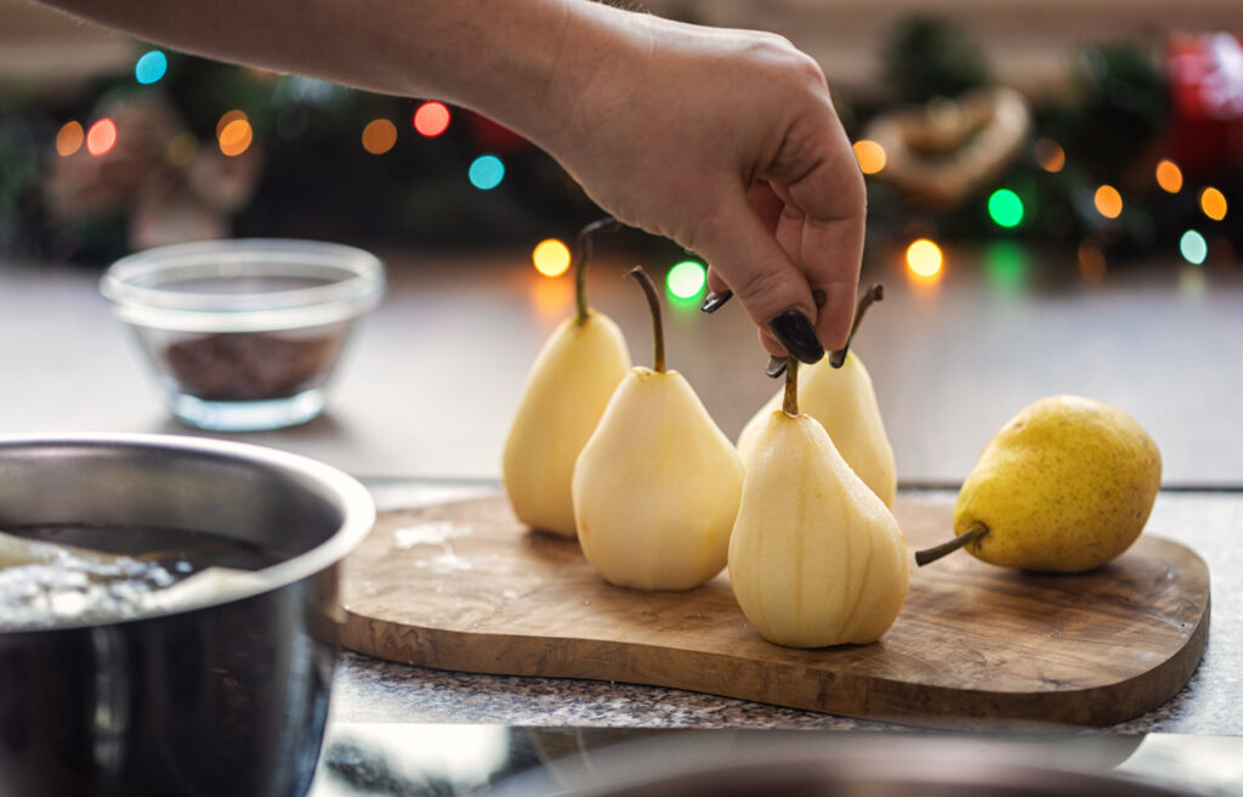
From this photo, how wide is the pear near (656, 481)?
5.5 cm.
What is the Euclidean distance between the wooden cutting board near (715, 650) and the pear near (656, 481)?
6.6 cm.
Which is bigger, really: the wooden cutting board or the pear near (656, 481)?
The wooden cutting board.
